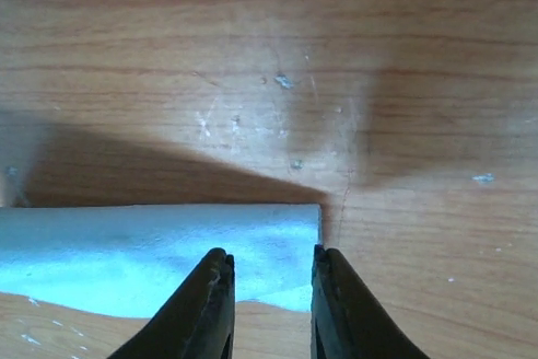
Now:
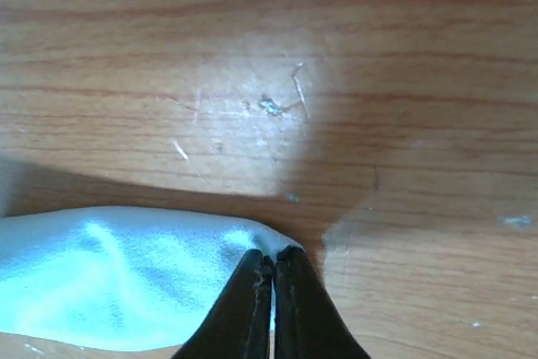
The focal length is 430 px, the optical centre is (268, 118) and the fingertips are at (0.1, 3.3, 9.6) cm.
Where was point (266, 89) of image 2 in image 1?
[281, 66]
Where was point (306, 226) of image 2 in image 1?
[309, 191]
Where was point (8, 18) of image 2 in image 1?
[62, 4]
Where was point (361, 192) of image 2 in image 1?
[356, 157]
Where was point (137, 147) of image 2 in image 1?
[164, 120]
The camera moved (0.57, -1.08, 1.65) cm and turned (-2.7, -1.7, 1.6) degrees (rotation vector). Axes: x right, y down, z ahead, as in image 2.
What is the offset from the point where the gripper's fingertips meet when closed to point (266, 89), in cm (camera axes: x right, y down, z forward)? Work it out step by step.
Match in image 1: (281, 66)
Lens distortion: small
Corrected for the turn = (281, 66) rotated by (2.7, 1.7, -1.6) degrees = (292, 45)
Shift in y = 45 − 89 = -44 px
Pixels from centre = 45 − 118 = -73 px
Depth = (focal length × move down − pixels from centre × move ahead) ÷ shift = (430 × (-1.08) − (-73) × 1.65) ÷ (-44) = (-464.4 − (-120.45)) ÷ (-44) = -343.95 ÷ (-44) = 7.8 cm
Right of the camera = (x − centre x) × depth ÷ focal length = (266 − 268) × 7.8 ÷ 430 = 0.0 cm
Down from the camera = (y − centre y) × depth ÷ focal length = (89 − 118) × 7.8 ÷ 430 = -0.5 cm
Offset = (right, down, depth) − fingertips = (0.0, -0.5, 7.8) − (0.1, 3.3, 9.6) = (-0.1, -3.8, -1.8) cm
Between the fingers? no
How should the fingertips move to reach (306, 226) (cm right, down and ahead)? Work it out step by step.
Match in image 1: (309, 191)
Lens distortion: small
Corrected for the turn = (309, 191) rotated by (2.7, 1.7, -1.6) degrees = (323, 169)
Shift in y = 169 − 226 = -57 px
Pixels from centre = 169 − 118 = 51 px
Depth = (focal length × move down − pixels from centre × move ahead) ÷ shift = (430 × (-1.08) − 51 × 1.65) ÷ (-57) = (-464.4 − 84.15) ÷ (-57) = -548.55 ÷ (-57) = 9.6 cm
Right of the camera = (x − centre x) × depth ÷ focal length = (306 − 268) × 9.6 ÷ 430 = 0.8 cm
Down from the camera = (y − centre y) × depth ÷ focal length = (226 − 118) × 9.6 ÷ 430 = 2.4 cm
Offset = (right, down, depth) − fingertips = (0.8, 2.4, 9.6) − (0.1, 3.3, 9.6) = (0.7, -0.9, 0.0) cm
Between the fingers? yes
